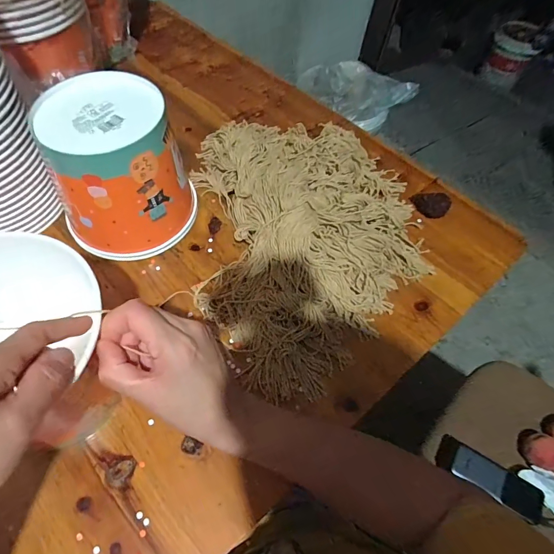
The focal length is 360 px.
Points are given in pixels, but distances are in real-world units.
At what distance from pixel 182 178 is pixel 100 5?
370mm

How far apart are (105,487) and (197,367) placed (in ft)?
0.562

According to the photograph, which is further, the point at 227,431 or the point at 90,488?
the point at 90,488

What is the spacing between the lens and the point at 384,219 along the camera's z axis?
1.475 ft

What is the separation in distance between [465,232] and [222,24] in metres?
0.835

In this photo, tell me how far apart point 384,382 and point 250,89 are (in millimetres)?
509

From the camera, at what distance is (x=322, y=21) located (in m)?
1.149

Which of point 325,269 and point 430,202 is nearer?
point 325,269

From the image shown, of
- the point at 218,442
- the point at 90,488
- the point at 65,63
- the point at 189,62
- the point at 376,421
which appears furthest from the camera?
the point at 376,421

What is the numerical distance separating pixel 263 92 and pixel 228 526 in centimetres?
61.4

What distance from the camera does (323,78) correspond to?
1171mm

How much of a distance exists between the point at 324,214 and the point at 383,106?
91.2cm

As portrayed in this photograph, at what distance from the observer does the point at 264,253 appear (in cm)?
41.1

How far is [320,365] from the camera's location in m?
0.376

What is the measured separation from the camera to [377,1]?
1375 millimetres

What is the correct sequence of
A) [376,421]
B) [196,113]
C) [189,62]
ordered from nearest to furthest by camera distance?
[196,113] < [189,62] < [376,421]

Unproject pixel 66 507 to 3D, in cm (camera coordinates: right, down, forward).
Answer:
(-18.3, 20.1, 29.2)

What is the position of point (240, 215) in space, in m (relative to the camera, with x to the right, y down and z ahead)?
(-0.045, -0.074, 0.439)

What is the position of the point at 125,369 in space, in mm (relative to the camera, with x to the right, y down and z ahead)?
(-103, 63, 237)

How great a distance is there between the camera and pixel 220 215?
478 millimetres

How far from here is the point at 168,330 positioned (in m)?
0.239

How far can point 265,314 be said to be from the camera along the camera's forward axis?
0.379 m

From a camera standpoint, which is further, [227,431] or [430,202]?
[430,202]
